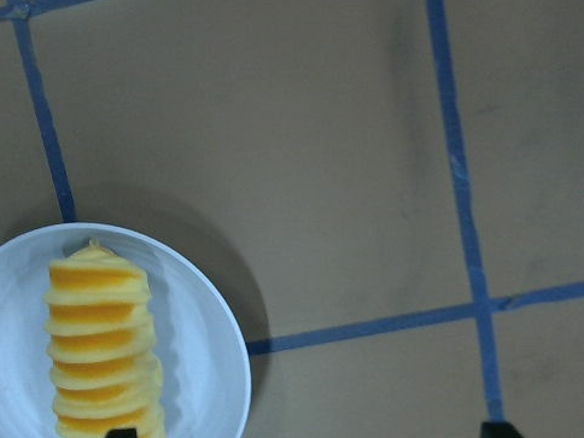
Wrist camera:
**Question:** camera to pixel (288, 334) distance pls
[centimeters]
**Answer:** 36.2 cm

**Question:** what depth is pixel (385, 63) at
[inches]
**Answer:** 13.2 in

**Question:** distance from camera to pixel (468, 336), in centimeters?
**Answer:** 35.8 cm

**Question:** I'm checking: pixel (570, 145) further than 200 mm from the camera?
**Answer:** yep

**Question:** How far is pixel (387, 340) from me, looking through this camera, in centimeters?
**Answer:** 36.0 cm

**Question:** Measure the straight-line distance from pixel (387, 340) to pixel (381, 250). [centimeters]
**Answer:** 5.9 cm

